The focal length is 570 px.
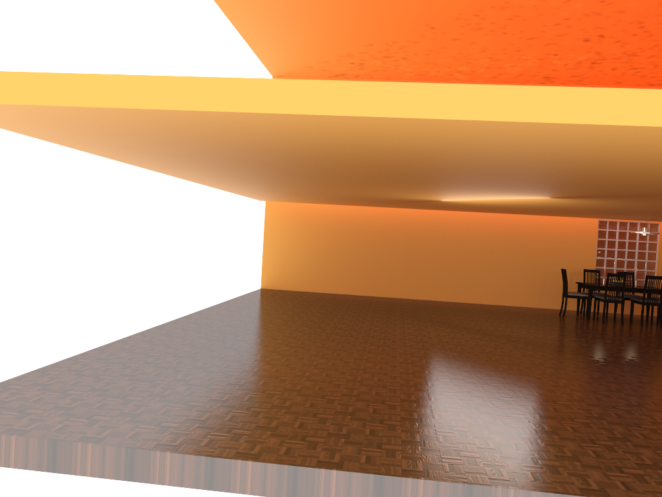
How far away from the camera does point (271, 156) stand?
439 centimetres

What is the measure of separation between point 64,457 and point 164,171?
12.3 ft

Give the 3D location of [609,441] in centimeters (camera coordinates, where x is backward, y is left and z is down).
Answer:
(-346, -168, 116)

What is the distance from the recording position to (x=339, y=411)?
373 cm

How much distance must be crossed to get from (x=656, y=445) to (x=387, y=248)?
782cm

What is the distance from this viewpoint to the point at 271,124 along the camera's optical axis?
309 cm

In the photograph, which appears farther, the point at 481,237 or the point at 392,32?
the point at 481,237

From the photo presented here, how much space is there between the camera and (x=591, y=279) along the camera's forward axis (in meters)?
10.2

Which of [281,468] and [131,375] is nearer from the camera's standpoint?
[281,468]

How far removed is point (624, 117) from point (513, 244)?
335 inches

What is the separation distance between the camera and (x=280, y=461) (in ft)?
9.36

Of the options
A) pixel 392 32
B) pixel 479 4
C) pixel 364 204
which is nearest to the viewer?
pixel 479 4

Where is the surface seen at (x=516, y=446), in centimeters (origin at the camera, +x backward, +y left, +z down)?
(-326, -106, 113)

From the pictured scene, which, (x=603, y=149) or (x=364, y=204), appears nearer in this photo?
(x=603, y=149)

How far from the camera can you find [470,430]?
3.51 meters

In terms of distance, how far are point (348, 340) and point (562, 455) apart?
3.32 m

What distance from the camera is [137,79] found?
287 centimetres

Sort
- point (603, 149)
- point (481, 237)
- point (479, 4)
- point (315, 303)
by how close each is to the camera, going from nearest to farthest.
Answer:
1. point (603, 149)
2. point (479, 4)
3. point (315, 303)
4. point (481, 237)

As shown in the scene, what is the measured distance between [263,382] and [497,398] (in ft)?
5.74

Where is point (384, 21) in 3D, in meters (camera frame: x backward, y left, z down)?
(-8.08, -0.75, -3.20)

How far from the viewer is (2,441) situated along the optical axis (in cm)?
299

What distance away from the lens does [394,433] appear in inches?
133

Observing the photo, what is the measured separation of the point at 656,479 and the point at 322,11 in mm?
6884
